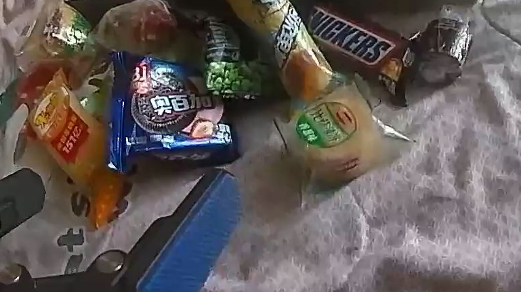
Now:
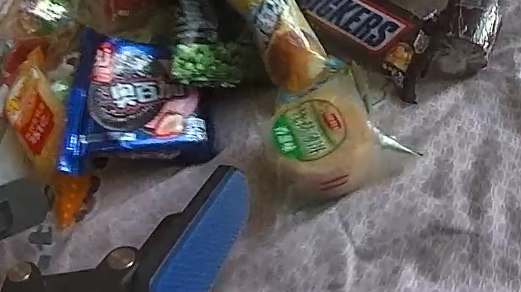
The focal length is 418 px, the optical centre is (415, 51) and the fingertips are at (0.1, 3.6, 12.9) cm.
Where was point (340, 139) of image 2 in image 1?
[351, 131]
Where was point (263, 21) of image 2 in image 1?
[282, 43]
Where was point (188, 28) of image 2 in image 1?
[217, 49]
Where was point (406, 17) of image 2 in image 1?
[395, 38]
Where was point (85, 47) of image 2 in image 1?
[118, 67]
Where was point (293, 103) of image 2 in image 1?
[310, 107]
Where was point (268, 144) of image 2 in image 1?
[291, 140]
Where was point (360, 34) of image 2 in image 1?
[358, 52]
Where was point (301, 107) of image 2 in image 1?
[318, 109]
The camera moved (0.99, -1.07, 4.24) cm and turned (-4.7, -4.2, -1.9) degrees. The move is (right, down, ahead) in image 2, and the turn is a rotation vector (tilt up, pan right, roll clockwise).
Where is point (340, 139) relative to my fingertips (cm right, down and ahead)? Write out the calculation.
Match in image 1: (351, 131)
Lens distortion: small
Without the rotation = (351, 131) rotated by (4.7, 4.2, 1.9) degrees = (381, 94)
Shift in y = 94 - 139 = -45 px
Pixels from centre = 94 - 51 = 43 px
Depth = (focal length × move down - pixels from centre × move ahead) / shift = (418 × (-1.07) - 43 × 4.24) / (-45) = (-447.26 - 182.32) / (-45) = -629.58 / (-45) = 14.0 cm
Right of the camera = (x - centre x) × depth / focal length = (340 - 415) × 14.0 / 418 = -2.5 cm
Down from the camera = (y - centre y) × depth / focal length = (139 - 51) × 14.0 / 418 = 2.9 cm
Offset = (right, down, depth) - fingertips = (-2.5, 2.9, 14.0) - (0.1, 3.6, 12.9) = (-2.6, -0.7, 1.1) cm
Between the fingers? maybe
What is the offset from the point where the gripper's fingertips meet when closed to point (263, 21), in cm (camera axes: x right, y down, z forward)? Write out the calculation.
Match in image 1: (282, 43)
Lens distortion: small
Without the rotation = (282, 43) rotated by (4.7, 4.2, 1.9) degrees = (315, 5)
Shift in x = 315 - 263 = 52 px
Pixels from centre = 315 - 415 = -100 px
Depth = (focal length × move right - pixels from centre × move ahead) / shift = (418 × 0.99 - (-100) × 4.24) / 52 = (413.82 - (-424)) / 52 = 837.82 / 52 = 16.1 cm
Right of the camera ≈ -6.1 cm
Down from the camera ≈ -1.2 cm
Offset = (right, down, depth) - fingertips = (-6.1, -1.2, 16.1) - (0.1, 3.6, 12.9) = (-6.2, -4.8, 3.2) cm
Between the fingers? no
